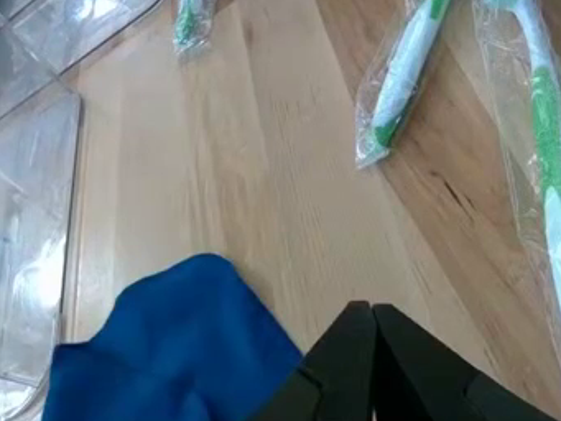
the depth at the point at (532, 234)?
approx. 15.3 cm
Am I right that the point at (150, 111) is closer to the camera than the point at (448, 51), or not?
no
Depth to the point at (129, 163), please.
approx. 30.1 cm
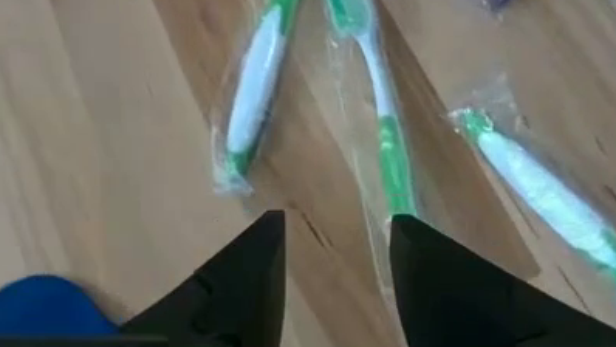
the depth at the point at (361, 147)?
approx. 19.6 cm
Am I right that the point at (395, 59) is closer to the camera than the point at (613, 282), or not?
no
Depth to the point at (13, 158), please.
approx. 20.8 cm
